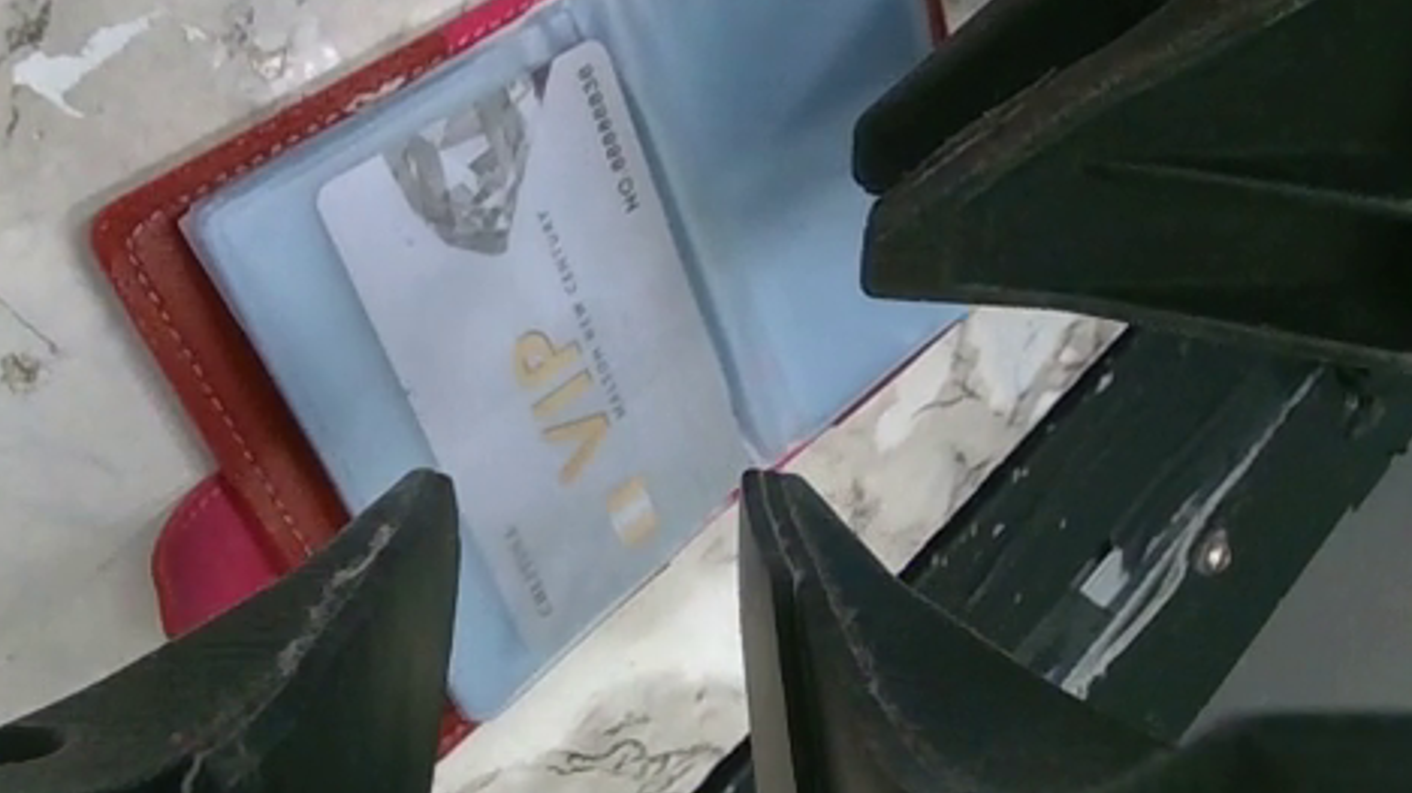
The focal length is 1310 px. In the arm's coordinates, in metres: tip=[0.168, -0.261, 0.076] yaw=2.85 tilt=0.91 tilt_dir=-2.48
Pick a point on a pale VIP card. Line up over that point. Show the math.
Pale VIP card: at (499, 230)
Going straight down, the gripper lands at: (398, 415)
Gap right in the image ≈ 0.017 m
Gap up in the image ≈ 0.026 m
Image right, in the arm's axes = (cos(yaw), sin(yaw)) = (cos(2.85), sin(2.85)) = (-0.958, 0.287)
Image up, in the arm's axes = (-sin(yaw), cos(yaw)) = (-0.287, -0.958)
Move = gap right × image right + gap up × image up = 0.017 × (-0.958, 0.287) + 0.026 × (-0.287, -0.958) = (-0.024, -0.020) m
New position = tip + move = (0.168, -0.261) + (-0.024, -0.020) = (0.144, -0.281) m
Length of the move = √((-0.024)² + (-0.020)²) = 0.031 m
Lined up before moving (within 0.02 m)? 0.031 ≥ 0.02, so no
